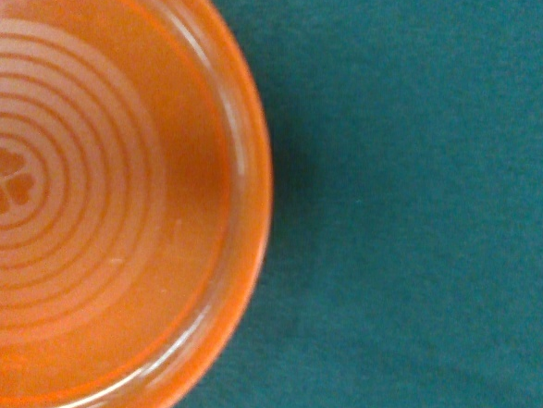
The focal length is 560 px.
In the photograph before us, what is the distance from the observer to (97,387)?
19.0cm

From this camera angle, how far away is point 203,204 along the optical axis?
19.2 centimetres

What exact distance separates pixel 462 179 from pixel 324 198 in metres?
0.05

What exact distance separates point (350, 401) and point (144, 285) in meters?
0.08

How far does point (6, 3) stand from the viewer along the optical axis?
194 millimetres

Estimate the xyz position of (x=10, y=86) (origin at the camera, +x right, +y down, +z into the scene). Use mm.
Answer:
(-88, -40, 193)

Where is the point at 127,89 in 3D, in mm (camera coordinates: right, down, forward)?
(-49, -39, 192)

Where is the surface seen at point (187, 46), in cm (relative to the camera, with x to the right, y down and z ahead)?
(-2.8, -5.3, 18.9)

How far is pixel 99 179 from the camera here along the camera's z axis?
19.2cm

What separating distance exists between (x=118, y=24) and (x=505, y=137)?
0.14 meters

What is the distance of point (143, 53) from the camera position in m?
0.19

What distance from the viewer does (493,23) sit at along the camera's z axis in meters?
0.19

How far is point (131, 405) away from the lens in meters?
0.19

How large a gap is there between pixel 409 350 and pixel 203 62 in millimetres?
120

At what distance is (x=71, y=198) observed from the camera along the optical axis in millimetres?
193

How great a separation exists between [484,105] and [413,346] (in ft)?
0.28

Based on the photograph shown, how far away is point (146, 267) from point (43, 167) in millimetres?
48

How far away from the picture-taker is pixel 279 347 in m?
0.19
